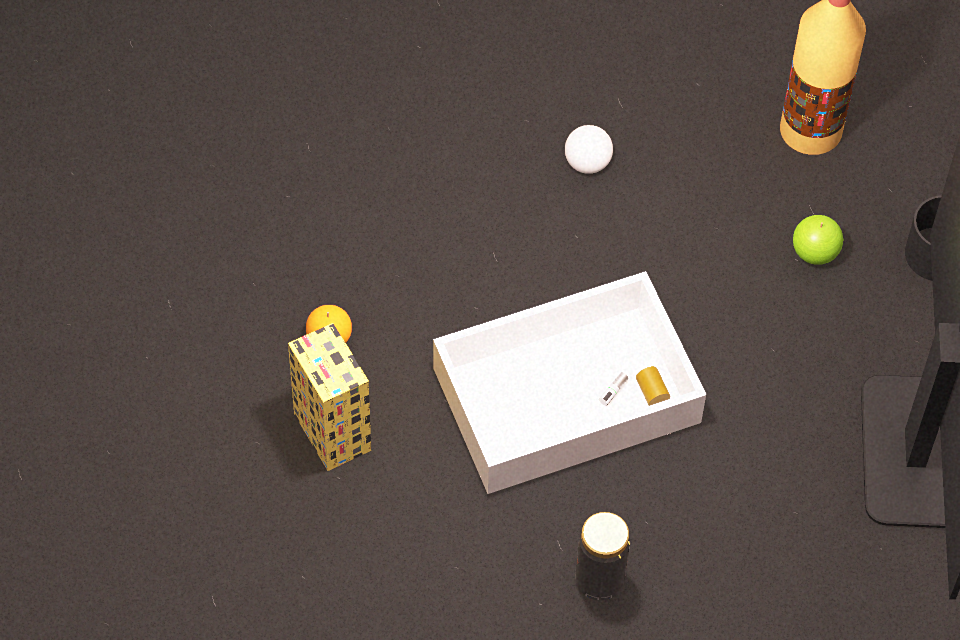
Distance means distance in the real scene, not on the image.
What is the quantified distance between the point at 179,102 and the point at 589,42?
1.937 ft

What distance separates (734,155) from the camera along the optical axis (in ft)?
12.196

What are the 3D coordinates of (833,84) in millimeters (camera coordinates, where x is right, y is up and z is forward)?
(475, 316, 3580)

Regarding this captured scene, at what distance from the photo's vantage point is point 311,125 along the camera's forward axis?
3.732 meters

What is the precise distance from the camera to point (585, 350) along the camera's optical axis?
3546mm

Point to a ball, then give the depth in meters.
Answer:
[588, 149], 3.645 meters

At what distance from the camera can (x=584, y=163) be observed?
3.653 m

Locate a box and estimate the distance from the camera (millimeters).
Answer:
(330, 396), 3296 millimeters

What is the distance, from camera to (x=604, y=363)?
3536mm

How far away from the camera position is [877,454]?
346.4cm

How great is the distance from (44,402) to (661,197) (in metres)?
0.887

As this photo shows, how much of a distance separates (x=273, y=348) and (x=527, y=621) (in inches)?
20.36

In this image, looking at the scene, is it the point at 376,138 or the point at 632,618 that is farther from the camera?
the point at 376,138

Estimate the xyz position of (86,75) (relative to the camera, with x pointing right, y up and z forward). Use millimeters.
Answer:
(-557, 346, 3770)

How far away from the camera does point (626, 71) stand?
379.0cm

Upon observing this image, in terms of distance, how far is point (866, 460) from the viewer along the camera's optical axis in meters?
3.459

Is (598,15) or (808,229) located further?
(598,15)

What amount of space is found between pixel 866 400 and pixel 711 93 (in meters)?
0.535

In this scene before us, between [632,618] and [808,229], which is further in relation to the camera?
[808,229]
